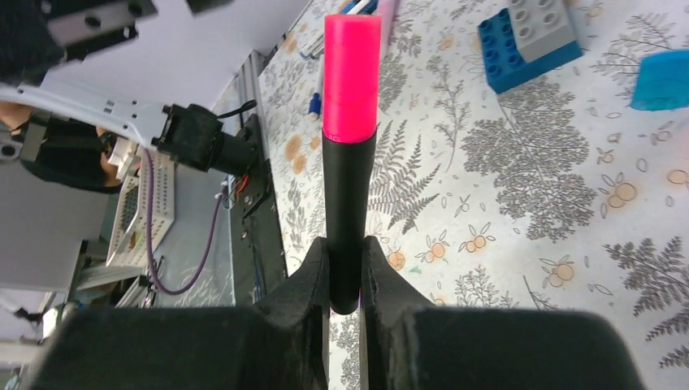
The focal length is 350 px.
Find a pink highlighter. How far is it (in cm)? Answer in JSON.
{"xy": [353, 30], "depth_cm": 8.6}
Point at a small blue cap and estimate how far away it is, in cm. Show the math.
Pixel: (661, 93)
Edge pixels: (659, 53), (659, 110)
Apparent span = 110 − 53 = 57 px
Physical span ≈ 3.3 cm
Distance from the camera = focal length × physical span ÷ apparent span = 350 × 3.3 ÷ 57 = 20.3 cm
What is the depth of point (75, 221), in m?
2.125
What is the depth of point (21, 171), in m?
1.981
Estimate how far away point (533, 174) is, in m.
0.253
